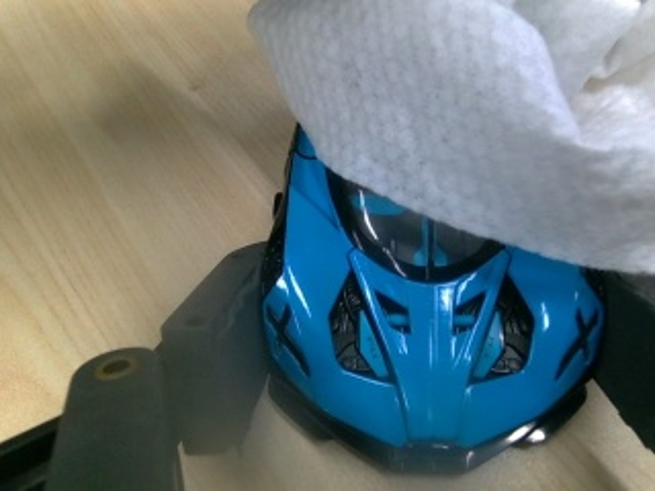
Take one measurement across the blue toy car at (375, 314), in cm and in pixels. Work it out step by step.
True size ~ 6.0 cm
Opposite edges: (265, 260), (571, 411)
Size in pixels = sqrt((571 - 265)**2 + (411 - 260)**2) = 341 px
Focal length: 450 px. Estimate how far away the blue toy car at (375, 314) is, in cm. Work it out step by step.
Depth = focal length * true size / size in pixels = 450 * 6.0 / 341 = 7.9 cm
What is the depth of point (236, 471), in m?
0.091
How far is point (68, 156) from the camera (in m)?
0.135
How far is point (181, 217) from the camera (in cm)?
12.2
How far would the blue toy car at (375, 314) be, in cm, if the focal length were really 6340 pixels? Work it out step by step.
Depth = focal length * true size / size in pixels = 6340 * 6.0 / 341 = 111.6 cm
